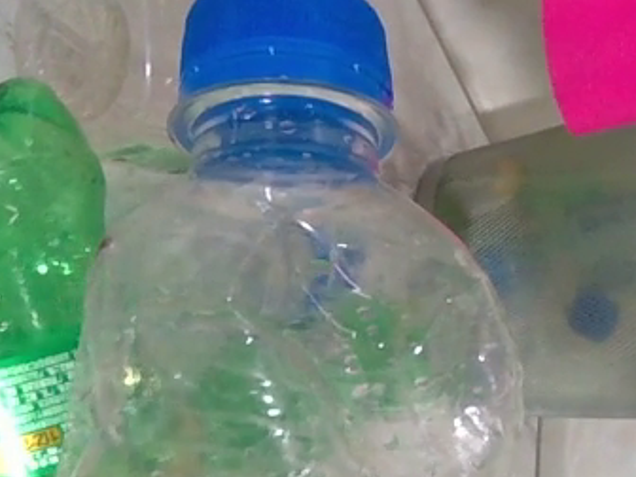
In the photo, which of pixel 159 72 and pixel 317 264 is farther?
pixel 159 72

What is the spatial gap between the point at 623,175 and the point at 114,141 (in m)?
0.319

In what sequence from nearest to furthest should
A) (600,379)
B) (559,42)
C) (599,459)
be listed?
(559,42) < (600,379) < (599,459)

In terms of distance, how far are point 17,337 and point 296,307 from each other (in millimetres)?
123

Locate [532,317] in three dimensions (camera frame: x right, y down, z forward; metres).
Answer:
(0.141, 0.051, 0.471)

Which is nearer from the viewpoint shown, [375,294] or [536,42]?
[375,294]

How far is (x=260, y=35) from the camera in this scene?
0.340 feet

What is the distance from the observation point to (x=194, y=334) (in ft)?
0.300

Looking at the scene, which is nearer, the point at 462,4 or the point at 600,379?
the point at 600,379

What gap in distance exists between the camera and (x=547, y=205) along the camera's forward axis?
1.557 feet

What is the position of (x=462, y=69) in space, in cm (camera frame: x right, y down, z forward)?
(13.0, -15.0, 66.4)

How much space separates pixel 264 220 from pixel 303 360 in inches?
0.77

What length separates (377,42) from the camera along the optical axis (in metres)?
0.111

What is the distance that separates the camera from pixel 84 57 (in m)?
0.256

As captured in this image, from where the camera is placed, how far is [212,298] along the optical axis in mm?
93

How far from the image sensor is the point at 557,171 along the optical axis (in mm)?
485

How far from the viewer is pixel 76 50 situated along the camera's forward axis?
0.259m

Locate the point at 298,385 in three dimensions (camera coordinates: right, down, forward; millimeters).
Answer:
(-2, 17, 87)

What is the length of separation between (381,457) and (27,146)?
0.491 feet

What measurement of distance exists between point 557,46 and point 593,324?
188 millimetres

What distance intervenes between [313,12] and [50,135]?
0.397 ft

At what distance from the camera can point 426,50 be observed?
0.606m

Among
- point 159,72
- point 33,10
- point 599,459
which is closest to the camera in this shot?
point 159,72
